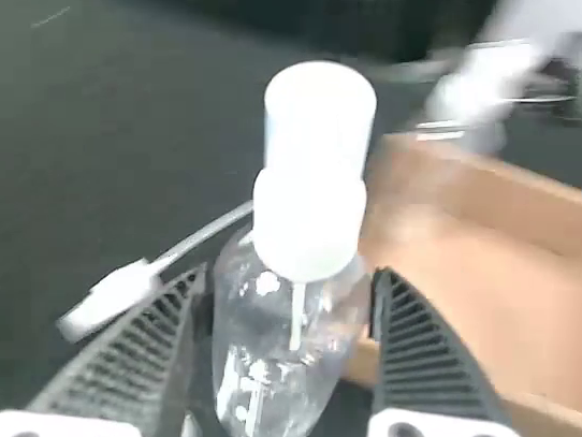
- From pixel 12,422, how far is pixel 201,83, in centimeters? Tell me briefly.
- The straight-line distance between pixel 12,422 and pixel 201,83 is 35.2 cm.
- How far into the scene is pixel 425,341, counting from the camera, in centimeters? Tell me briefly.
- From the lens, pixel 425,341 is about 10.3 cm away.
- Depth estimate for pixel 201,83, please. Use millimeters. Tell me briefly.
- Pixel 201,83 appears at a camera distance of 396 mm.
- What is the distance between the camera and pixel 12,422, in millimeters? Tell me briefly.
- Measured from the camera, pixel 12,422 is 76 mm away.
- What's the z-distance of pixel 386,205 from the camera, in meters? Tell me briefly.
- The z-distance from the camera to pixel 386,205 is 0.332 m.
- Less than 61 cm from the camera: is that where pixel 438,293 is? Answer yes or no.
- Yes.
